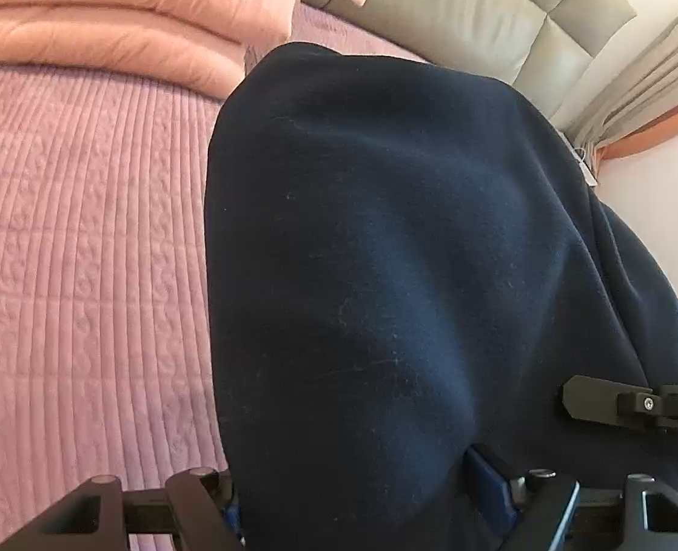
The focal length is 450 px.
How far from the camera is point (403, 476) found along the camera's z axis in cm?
11.3

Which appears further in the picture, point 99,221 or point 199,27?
point 199,27

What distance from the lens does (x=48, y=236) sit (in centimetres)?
31.7

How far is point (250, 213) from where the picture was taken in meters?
0.14

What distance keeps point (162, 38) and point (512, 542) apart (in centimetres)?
57.9

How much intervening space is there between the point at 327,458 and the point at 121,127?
45.8cm

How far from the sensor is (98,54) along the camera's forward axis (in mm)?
430

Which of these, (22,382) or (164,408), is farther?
(164,408)

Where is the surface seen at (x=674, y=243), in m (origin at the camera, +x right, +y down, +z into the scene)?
(1.348, -0.181, 1.437)

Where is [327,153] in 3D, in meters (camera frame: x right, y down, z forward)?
(-0.004, -0.040, 0.141)

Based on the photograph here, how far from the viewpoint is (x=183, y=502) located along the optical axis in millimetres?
78

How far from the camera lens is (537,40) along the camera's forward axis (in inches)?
45.45

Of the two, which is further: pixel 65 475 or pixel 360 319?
pixel 65 475

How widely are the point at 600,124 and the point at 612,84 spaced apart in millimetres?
203

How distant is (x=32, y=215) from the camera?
1.046 ft

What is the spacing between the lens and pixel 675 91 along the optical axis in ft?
4.43

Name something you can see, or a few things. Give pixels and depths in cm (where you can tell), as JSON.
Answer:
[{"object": "large navy fleece garment", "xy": [407, 287]}, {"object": "pink quilted bed", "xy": [43, 306], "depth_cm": 28.2}]

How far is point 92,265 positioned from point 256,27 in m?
0.36
